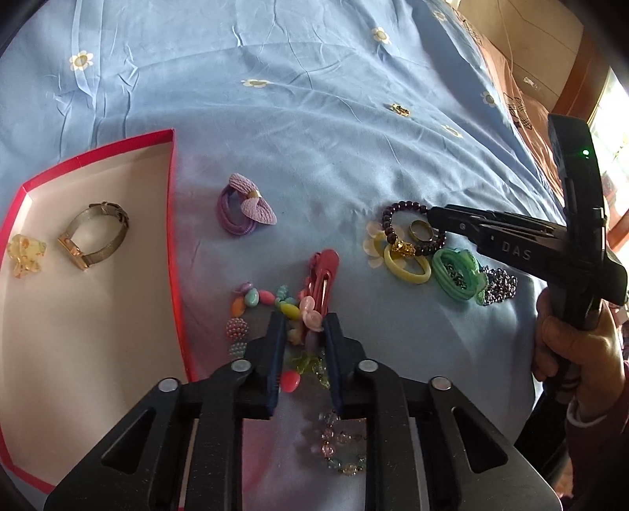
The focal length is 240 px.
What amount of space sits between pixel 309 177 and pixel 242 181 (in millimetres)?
62

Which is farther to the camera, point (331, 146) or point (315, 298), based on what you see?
point (331, 146)

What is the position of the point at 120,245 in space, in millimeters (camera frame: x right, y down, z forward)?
(-135, -9, 142)

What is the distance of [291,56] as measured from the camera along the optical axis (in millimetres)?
319

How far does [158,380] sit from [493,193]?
386 mm

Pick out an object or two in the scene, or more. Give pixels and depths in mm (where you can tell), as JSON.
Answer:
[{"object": "red tray", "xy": [168, 244], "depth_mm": 122}, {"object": "red hair clip", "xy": [322, 275], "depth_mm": 138}, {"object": "colorful bead bracelet", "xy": [251, 315]}, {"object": "blue bedsheet", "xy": [314, 118], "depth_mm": 238}, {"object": "watch", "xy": [94, 236], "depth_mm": 140}, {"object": "green hair tie", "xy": [456, 275]}]

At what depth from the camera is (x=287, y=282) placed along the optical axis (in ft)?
0.48

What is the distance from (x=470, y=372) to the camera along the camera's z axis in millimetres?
116

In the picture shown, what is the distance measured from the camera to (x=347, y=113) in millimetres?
261

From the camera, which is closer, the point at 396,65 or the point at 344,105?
the point at 344,105

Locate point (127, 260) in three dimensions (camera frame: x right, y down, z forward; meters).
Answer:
(-0.123, 0.001, 0.138)

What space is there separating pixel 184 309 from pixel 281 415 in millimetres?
81

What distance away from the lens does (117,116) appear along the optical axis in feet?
0.74

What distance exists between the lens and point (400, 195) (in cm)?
20.9

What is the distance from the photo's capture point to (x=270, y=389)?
0.227 ft

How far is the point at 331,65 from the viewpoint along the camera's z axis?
13.32 inches

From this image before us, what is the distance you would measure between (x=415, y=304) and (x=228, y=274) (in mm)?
122

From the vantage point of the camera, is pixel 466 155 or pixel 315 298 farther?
pixel 466 155
